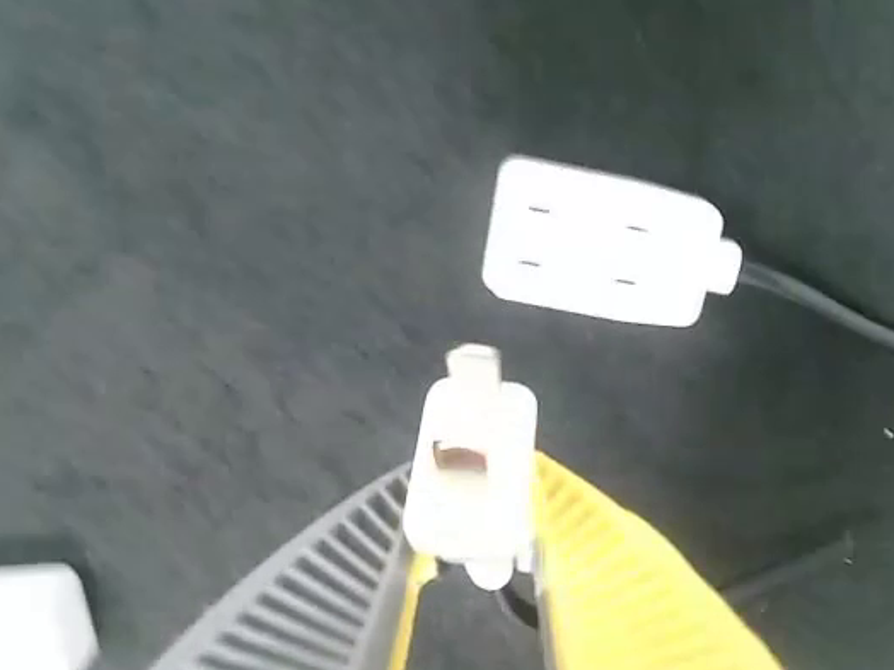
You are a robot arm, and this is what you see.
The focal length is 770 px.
What's the white outlet block's width?
Answer:
1.2 in
What is the maximum extent of the white outlet block?
Answer:
2.4 in
